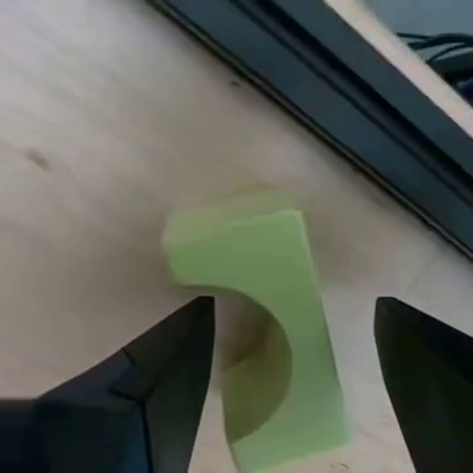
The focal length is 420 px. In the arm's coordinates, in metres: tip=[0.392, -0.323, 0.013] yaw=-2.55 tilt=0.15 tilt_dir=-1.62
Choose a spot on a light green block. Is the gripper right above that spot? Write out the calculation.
Light green block: pixel (235, 245)
Where the gripper would land: (294, 310)
Gap right in the image ≈ -0.015 m
Gap up in the image ≈ 0.020 m
Image right, in the arm's axes = (cos(yaw), sin(yaw)) = (cos(-2.55), sin(-2.55)) = (-0.830, -0.558)
Image up, in the arm's axes = (-sin(yaw), cos(yaw)) = (0.558, -0.830)
Move = gap right × image right + gap up × image up = -0.015 × (-0.830, -0.558) + 0.020 × (0.558, -0.830) = (0.024, -0.008) m
Goal = tip + move = (0.392, -0.323) + (0.024, -0.008) = (0.416, -0.331) m
Length of the move = √(0.024² + (-0.008)²) = 0.025 m
Lined up (within 0.02 m)? 0.025 ≥ 0.02, so no
